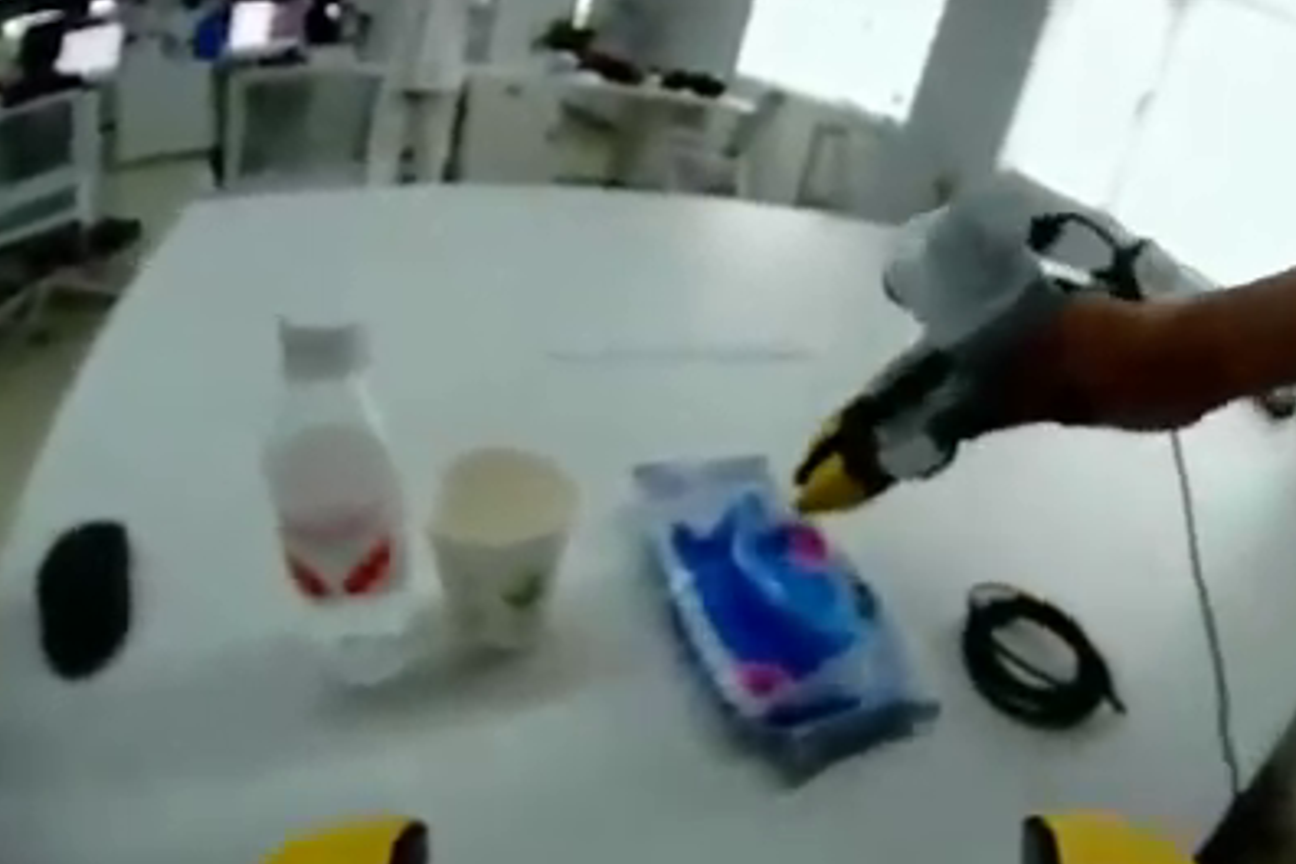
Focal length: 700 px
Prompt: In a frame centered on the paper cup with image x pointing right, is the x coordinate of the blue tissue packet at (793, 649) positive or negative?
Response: positive

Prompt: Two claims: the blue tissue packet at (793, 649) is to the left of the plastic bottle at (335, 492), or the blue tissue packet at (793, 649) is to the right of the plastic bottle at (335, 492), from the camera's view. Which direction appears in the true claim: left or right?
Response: right

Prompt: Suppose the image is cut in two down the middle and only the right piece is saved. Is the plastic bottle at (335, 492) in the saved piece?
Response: no

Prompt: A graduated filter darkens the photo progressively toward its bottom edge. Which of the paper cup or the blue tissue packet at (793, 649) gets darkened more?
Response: the blue tissue packet

